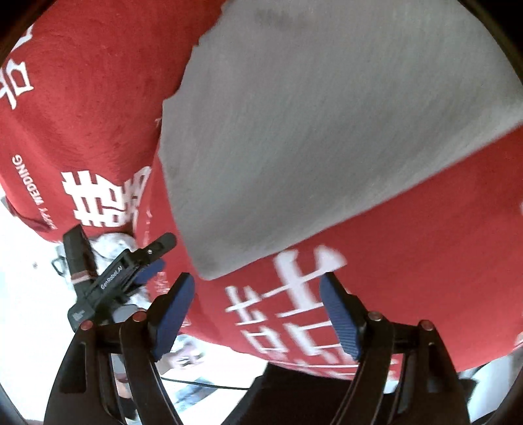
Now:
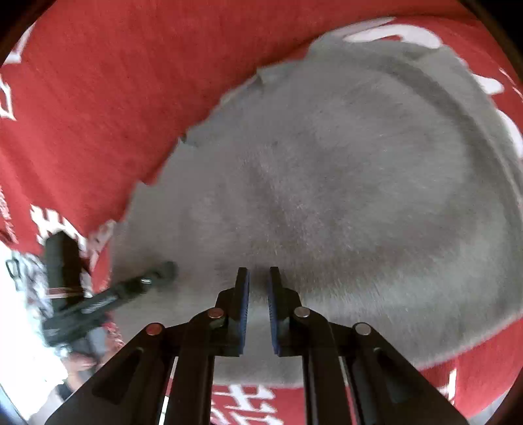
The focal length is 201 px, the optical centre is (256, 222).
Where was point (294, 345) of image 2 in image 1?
on the gripper
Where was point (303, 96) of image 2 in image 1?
out of view
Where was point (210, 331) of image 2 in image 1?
on the gripper
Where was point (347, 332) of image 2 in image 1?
on the gripper
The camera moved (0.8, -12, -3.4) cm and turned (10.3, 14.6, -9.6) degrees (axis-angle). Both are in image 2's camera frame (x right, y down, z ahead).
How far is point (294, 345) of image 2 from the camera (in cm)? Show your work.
In image 1: it moves with the camera, so can't triangulate
Estimated depth ≈ 6.9 cm
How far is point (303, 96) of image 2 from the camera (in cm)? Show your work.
In image 1: out of view, so can't triangulate
Estimated depth ≈ 13.2 cm
